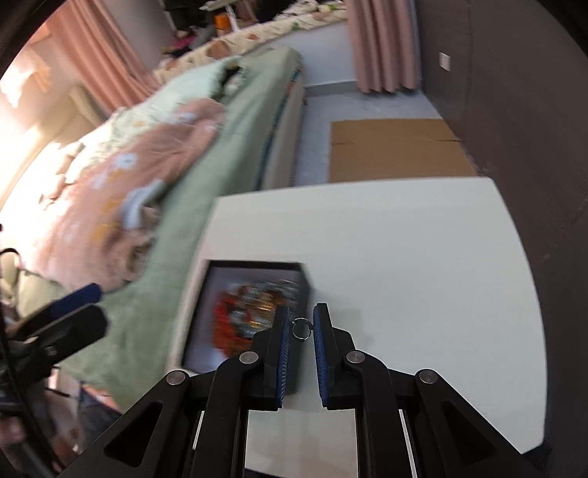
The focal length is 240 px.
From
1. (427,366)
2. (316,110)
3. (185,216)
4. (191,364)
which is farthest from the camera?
(316,110)

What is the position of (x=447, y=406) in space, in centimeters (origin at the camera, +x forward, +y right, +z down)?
(4.7, 4.6, 5.0)

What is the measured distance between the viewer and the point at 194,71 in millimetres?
772

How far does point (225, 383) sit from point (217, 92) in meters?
0.88

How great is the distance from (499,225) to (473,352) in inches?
6.52

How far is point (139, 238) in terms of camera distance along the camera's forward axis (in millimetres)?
367

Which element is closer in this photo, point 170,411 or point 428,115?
point 170,411

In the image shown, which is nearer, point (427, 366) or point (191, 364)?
point (427, 366)

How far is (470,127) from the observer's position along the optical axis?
2.431 ft

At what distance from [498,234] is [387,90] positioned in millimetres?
1455

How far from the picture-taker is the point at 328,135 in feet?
3.86

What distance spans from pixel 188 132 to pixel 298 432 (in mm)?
678

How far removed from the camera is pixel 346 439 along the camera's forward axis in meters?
0.16

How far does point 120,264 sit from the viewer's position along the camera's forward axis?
1.096ft

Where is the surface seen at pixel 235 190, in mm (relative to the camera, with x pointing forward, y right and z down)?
(474, -120, -100)

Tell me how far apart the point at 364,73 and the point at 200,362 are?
158.5cm

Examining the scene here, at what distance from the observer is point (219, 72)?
2.314ft

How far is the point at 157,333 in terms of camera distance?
27.9 cm

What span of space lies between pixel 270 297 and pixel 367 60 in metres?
1.50

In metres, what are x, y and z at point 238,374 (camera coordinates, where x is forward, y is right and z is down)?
(0.067, -0.018, 0.043)

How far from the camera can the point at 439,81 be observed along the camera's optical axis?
36.15 inches

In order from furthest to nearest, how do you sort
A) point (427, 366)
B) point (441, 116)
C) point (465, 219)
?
point (441, 116), point (465, 219), point (427, 366)

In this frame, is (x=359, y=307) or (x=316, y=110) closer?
(x=359, y=307)
